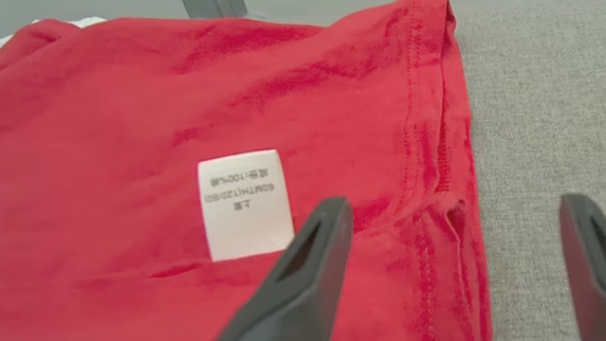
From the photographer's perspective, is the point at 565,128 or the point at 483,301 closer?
the point at 483,301

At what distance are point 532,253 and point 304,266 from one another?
11.1 cm

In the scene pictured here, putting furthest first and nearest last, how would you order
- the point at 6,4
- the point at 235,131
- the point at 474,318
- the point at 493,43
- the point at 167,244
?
the point at 6,4 → the point at 493,43 → the point at 235,131 → the point at 167,244 → the point at 474,318

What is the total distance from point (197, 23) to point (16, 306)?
176 mm

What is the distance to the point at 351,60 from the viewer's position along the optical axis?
265mm

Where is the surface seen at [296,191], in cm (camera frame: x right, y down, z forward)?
(-0.2, 0.8, 21.0)

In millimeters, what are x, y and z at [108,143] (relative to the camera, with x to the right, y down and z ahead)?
(-83, -12, 257)

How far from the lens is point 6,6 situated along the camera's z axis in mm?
772

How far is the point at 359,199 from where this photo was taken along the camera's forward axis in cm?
19.8

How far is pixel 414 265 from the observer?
155 millimetres

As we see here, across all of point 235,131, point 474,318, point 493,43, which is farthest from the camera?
point 493,43

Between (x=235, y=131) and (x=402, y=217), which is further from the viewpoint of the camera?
(x=235, y=131)

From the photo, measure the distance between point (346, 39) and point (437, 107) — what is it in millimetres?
72

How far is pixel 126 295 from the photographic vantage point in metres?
0.19

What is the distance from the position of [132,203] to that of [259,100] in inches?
2.90

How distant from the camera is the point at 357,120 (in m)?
0.24

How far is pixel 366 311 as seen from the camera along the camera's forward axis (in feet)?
0.50

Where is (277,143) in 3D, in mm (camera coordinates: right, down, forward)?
(-10, -11, 234)

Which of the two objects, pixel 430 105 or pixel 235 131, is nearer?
pixel 430 105

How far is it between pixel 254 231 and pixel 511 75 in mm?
158

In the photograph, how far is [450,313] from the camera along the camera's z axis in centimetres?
14.0

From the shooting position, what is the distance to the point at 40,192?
0.24m

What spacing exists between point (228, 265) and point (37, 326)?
6.0 cm
